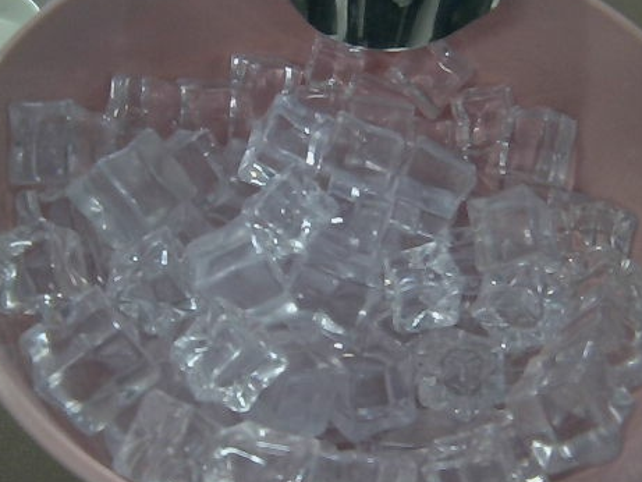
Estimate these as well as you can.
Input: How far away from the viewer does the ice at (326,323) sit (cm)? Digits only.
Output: 17.4
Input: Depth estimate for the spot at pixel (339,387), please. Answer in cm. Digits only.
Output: 16.5
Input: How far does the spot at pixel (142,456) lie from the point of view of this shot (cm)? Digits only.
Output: 13.1
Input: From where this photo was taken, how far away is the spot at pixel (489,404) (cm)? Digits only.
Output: 17.5
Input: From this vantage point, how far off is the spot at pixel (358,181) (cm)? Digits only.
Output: 20.1
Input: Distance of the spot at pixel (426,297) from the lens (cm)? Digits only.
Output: 18.7
